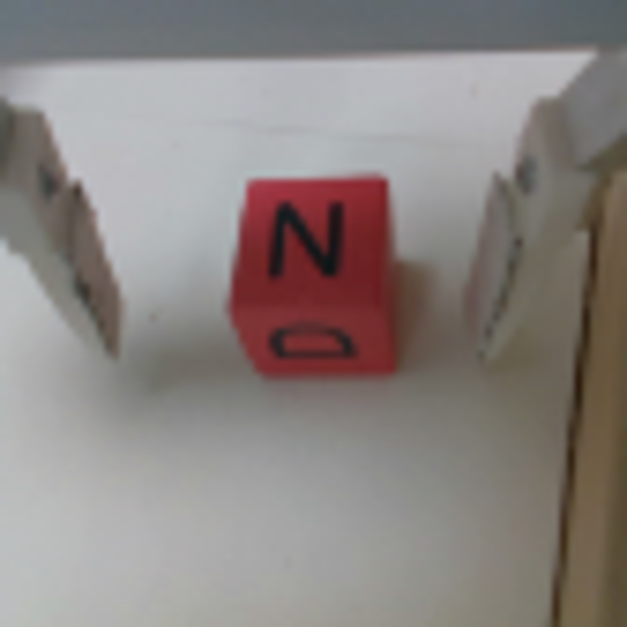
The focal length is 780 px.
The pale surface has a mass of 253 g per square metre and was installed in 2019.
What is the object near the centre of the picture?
A red block with letters

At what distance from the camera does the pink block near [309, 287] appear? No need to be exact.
166 millimeters or so.

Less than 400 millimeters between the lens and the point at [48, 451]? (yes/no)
Yes.

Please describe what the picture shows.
The picture shows a red block marked with black letters on a pale surface, between two light-coloured gripper fingers, with a tan edge at the right.

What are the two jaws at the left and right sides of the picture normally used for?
They are normally used for grasping and holding objects.

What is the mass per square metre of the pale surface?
The pale surface has a mass of 253 g per square metre.

